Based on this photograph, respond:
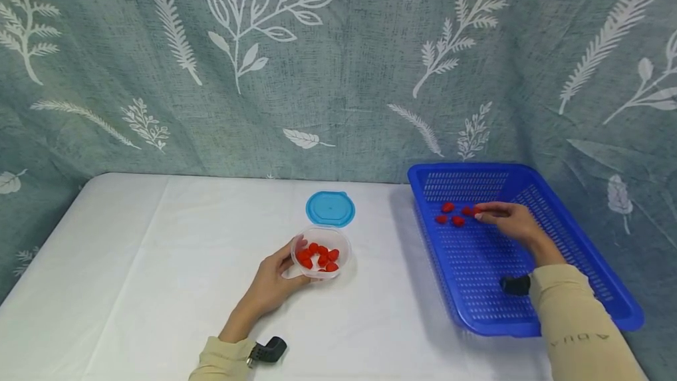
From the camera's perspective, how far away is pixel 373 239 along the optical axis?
0.654 m

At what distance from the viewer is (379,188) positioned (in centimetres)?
74.3

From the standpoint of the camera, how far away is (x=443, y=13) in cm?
44.1

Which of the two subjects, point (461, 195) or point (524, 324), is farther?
point (461, 195)

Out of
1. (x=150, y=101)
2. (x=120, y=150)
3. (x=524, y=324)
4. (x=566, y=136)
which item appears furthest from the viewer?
(x=120, y=150)

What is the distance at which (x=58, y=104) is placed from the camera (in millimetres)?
539

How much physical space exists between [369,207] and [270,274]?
0.272 metres

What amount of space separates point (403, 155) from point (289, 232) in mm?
294

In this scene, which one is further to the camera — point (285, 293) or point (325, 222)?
point (325, 222)

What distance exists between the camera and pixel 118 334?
19.41 inches

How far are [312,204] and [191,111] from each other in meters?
0.309

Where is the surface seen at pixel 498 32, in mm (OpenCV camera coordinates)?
(231, -255, 481)

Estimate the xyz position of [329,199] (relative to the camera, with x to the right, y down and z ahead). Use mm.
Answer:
(-20, 22, 709)

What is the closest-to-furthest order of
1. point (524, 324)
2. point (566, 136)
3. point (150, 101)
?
point (524, 324) < point (150, 101) < point (566, 136)

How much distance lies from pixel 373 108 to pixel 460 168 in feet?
0.781

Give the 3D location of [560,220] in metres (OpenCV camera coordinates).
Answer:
(0.398, 0.059, 0.623)

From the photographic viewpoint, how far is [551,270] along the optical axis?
1.587 ft

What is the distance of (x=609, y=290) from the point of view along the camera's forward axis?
21.06 inches

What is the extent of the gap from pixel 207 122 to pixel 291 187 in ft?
0.805

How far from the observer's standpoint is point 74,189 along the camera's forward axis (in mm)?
665

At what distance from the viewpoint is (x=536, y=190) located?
2.197 ft

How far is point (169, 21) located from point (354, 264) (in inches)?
20.39
